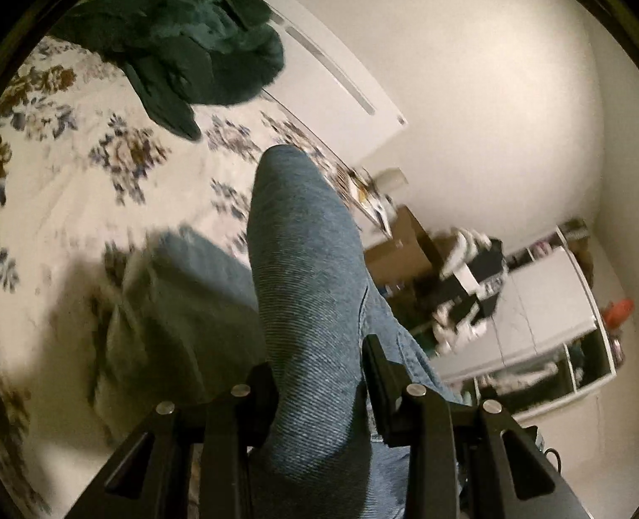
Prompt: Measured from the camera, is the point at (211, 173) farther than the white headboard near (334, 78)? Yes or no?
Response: No.

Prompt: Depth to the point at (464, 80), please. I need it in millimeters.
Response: 1143 mm.

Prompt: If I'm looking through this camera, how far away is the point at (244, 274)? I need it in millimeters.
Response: 326 mm.

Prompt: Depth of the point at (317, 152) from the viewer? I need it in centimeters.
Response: 132.6 cm.

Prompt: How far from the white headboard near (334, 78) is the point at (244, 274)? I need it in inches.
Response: 53.6 in.

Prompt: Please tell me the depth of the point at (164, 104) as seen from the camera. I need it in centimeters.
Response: 53.8 cm.

